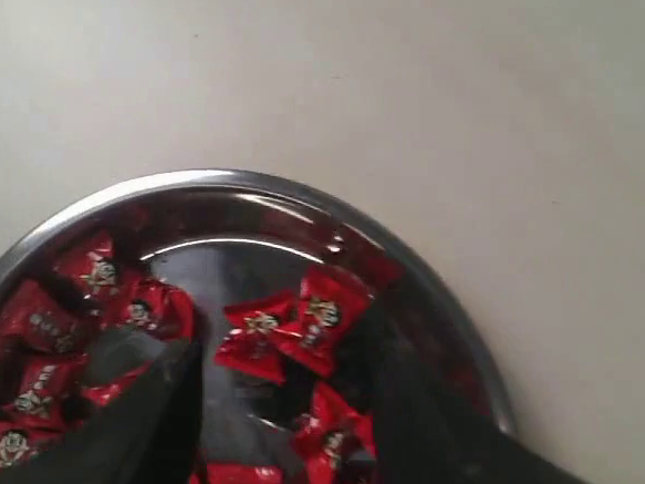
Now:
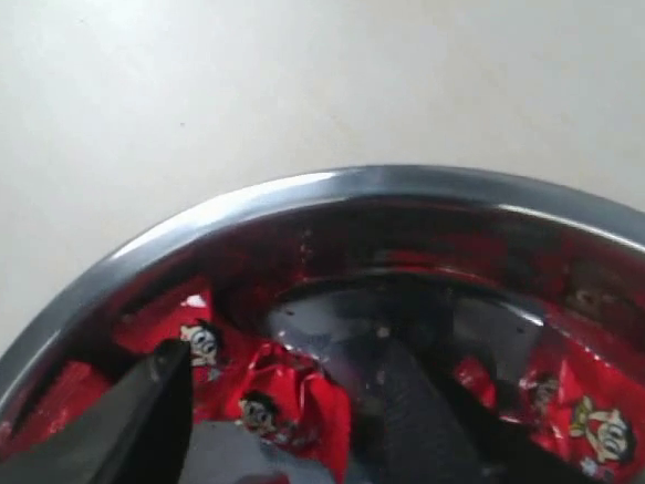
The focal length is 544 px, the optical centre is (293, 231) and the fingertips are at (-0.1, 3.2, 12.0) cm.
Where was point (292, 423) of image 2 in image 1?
[159, 317]
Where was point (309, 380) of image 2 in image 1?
[171, 292]
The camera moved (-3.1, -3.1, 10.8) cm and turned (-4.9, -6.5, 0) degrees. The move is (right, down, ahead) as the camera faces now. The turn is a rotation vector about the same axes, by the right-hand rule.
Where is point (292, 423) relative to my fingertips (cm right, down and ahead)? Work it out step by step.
Same point in image 1: (159, 317)
Lens distortion: small
With the camera's turn undone = (159, 317) rotated by (4.9, 6.5, 0) degrees = (224, 268)
Parallax in y = 268 - 423 = -155 px
Pixels from centre = 268 - 231 = 37 px
Depth = (focal length * move down - pixels from centre * move ahead) / parallax = (544 * (-3.1) - 37 * 10.8) / (-155) = (-1686.4 - 399.6) / (-155) = -2086 / (-155) = 13.5 cm
Right of the camera = (x - centre x) * depth / focal length = (292 - 293) * 13.5 / 544 = 0.0 cm
Down from the camera = (y - centre y) * depth / focal length = (423 - 231) * 13.5 / 544 = 4.8 cm
Offset = (right, down, depth) - fingertips = (0.0, 4.8, 13.5) - (-0.1, 3.2, 12.0) = (0.1, 1.6, 1.5) cm
Between the fingers? no
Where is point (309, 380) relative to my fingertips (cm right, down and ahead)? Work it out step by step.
Same point in image 1: (171, 292)
Lens distortion: small
With the camera's turn undone = (171, 292) rotated by (4.9, 6.5, 0) degrees = (235, 244)
Parallax in y = 244 - 380 = -136 px
Pixels from centre = 244 - 231 = 13 px
Depth = (focal length * move down - pixels from centre * move ahead) / parallax = (544 * (-3.1) - 13 * 10.8) / (-136) = (-1686.4 - 140.4) / (-136) = -1826.8 / (-136) = 13.4 cm
Right of the camera = (x - centre x) * depth / focal length = (309 - 293) * 13.4 / 544 = 0.4 cm
Down from the camera = (y - centre y) * depth / focal length = (380 - 231) * 13.4 / 544 = 3.7 cm
Offset = (right, down, depth) - fingertips = (0.4, 3.7, 13.4) - (-0.1, 3.2, 12.0) = (0.5, 0.5, 1.4) cm
Between the fingers? maybe
